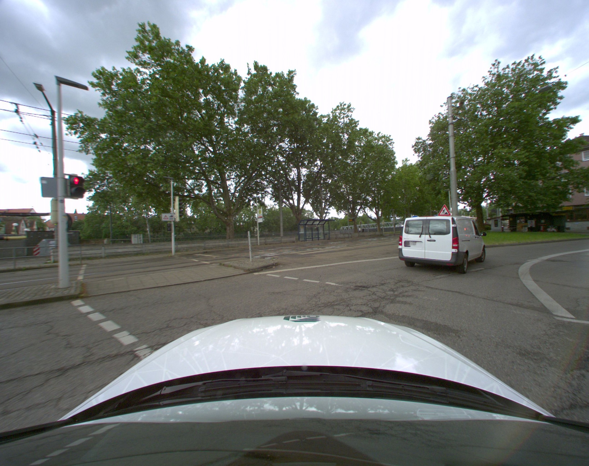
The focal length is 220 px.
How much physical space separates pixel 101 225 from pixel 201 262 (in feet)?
284

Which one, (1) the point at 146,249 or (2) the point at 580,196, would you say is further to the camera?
(2) the point at 580,196

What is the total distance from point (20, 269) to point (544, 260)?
2326cm

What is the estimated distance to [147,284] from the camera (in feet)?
19.3

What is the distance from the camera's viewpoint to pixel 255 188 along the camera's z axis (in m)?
28.3

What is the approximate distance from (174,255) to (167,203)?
17903 millimetres

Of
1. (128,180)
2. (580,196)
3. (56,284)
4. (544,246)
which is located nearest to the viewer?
(56,284)

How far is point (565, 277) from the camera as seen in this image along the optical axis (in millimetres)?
6376

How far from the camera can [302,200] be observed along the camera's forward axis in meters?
39.1

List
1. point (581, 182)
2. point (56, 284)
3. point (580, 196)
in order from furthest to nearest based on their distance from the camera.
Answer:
point (580, 196) → point (581, 182) → point (56, 284)

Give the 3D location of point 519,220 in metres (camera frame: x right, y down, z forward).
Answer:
(33.57, -1.72, 33.47)

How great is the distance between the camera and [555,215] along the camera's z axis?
3126 centimetres

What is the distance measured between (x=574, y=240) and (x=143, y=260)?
1247 inches

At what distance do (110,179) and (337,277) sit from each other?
2233 cm

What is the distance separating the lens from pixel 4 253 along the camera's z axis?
51.0ft

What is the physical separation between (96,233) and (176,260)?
93.9 meters

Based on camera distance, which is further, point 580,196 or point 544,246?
point 580,196

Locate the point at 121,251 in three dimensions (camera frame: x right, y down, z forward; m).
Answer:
(-11.62, 1.28, 14.45)

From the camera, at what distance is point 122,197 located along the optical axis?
62.2ft

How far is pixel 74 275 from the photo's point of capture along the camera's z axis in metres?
7.83

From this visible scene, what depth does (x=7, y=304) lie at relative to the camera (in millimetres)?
4440

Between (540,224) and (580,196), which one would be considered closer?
(540,224)

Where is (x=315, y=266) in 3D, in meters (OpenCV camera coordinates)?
(0.63, 1.31, 8.40)
